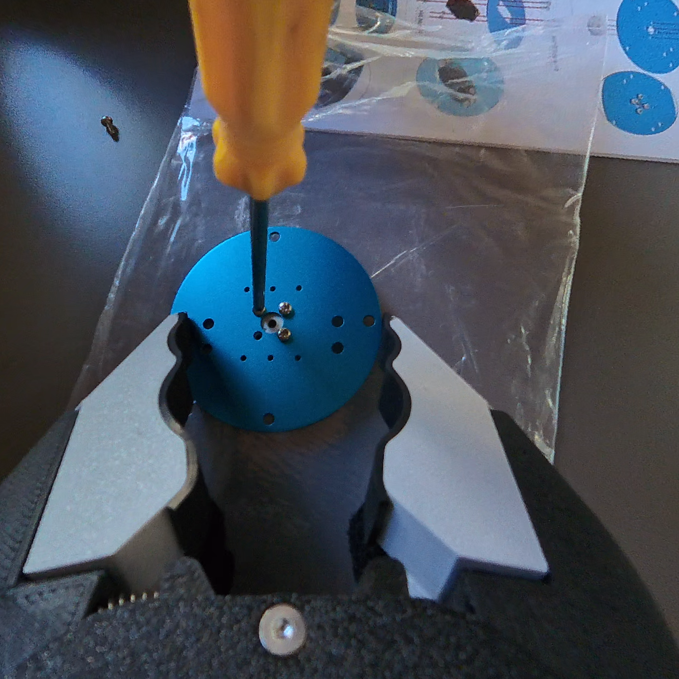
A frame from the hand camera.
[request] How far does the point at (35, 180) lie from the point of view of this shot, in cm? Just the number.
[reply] 15.7
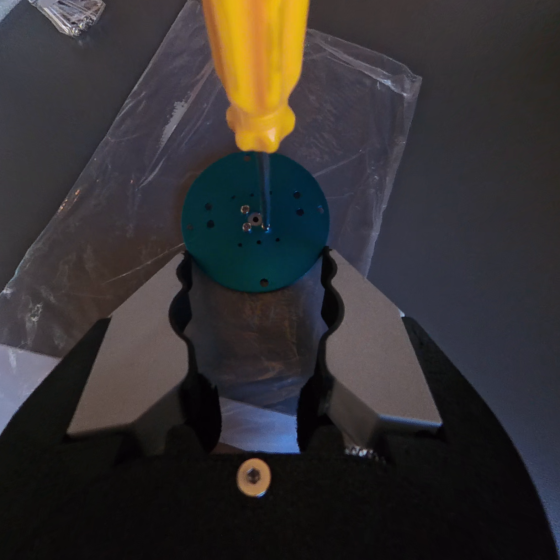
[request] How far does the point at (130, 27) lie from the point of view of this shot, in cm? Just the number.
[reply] 19.1
